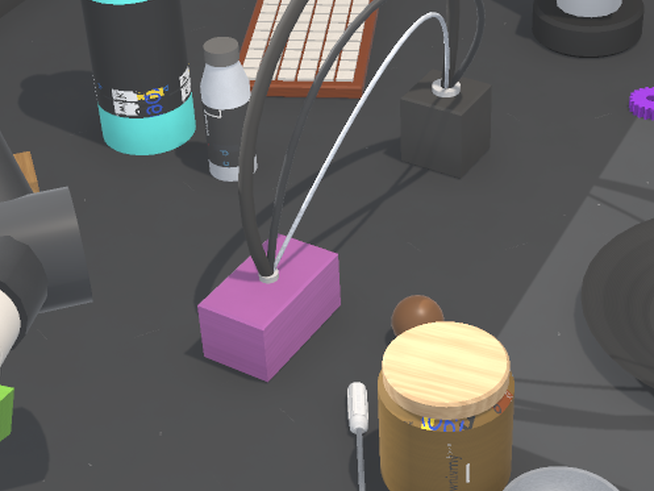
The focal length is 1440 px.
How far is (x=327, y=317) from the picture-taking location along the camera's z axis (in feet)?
3.706

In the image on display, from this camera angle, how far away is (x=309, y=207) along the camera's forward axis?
49.44 inches

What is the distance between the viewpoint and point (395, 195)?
1.264 m

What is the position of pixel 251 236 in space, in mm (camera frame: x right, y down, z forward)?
(-55, -7, 1059)

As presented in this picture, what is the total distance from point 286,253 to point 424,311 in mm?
118

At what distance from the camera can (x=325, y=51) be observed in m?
1.438

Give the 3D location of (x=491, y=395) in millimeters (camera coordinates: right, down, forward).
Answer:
(104, 95, 912)

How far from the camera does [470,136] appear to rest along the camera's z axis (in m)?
1.268

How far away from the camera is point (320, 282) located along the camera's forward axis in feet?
3.615

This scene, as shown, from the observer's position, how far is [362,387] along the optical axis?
1050 millimetres

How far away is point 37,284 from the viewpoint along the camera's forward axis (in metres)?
0.859

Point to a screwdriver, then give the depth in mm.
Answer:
(358, 428), 1022 mm

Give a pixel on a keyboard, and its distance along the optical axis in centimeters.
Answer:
(320, 13), 150.4 centimeters

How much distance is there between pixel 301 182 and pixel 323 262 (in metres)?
0.198
